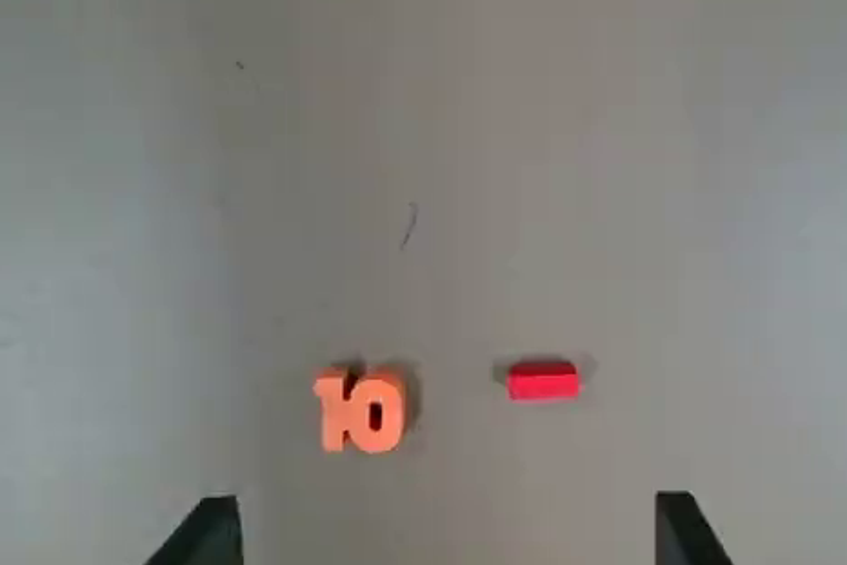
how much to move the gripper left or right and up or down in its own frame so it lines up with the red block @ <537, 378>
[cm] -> right by 2.8 cm, then down by 2.1 cm
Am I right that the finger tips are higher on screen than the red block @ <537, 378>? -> no
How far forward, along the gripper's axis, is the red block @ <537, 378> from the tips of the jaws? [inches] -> 6.4 in
